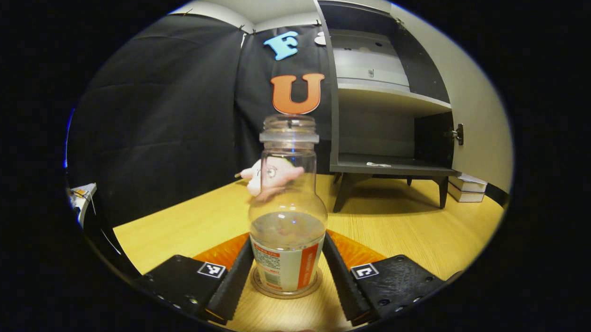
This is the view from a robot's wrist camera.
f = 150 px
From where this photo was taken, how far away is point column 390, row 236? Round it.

About 23 cm

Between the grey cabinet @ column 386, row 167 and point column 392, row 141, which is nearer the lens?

The grey cabinet @ column 386, row 167

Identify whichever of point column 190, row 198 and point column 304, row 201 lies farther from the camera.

Point column 190, row 198

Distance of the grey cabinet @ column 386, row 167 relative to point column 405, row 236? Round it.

About 17 cm

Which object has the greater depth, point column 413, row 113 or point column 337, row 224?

Point column 413, row 113

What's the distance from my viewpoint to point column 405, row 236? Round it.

About 21 cm

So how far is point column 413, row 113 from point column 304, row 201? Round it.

About 52 cm

